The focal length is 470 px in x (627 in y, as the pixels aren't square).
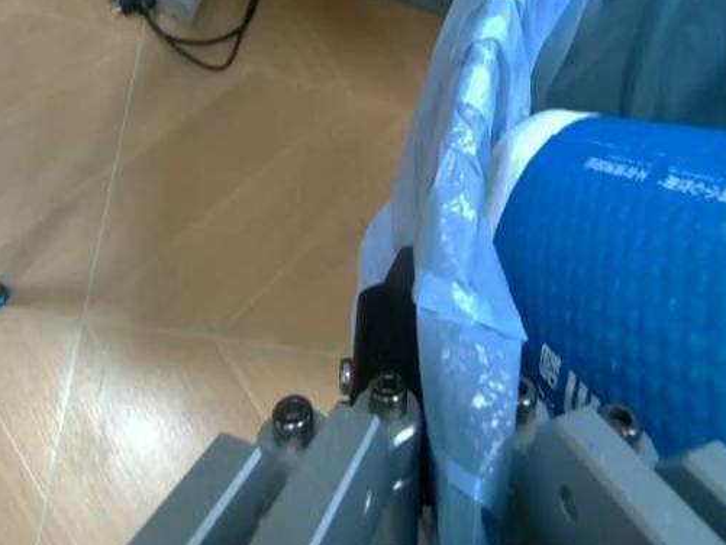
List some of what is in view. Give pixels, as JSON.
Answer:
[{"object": "blue-and-white paper cup", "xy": [680, 287]}]

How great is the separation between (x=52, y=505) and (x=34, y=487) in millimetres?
33

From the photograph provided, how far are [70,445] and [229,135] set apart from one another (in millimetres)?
470

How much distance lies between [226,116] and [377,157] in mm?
298

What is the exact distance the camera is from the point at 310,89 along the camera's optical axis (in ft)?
3.19

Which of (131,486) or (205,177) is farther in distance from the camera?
(205,177)

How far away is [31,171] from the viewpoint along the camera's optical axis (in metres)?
0.82

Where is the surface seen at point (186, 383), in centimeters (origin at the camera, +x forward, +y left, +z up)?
(79.5, 29.0, -13.7)

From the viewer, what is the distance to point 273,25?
3.241 ft

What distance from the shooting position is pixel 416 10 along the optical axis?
1080 mm

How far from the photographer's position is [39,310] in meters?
0.77

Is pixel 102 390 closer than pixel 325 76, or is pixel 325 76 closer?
pixel 102 390

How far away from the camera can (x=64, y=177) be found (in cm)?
82.9

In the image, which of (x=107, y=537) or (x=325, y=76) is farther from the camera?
(x=325, y=76)

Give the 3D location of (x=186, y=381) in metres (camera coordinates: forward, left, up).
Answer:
(0.795, 0.290, -0.135)

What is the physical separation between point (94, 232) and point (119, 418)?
24.0cm

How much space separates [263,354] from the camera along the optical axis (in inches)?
32.75

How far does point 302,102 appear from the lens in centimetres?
96.1
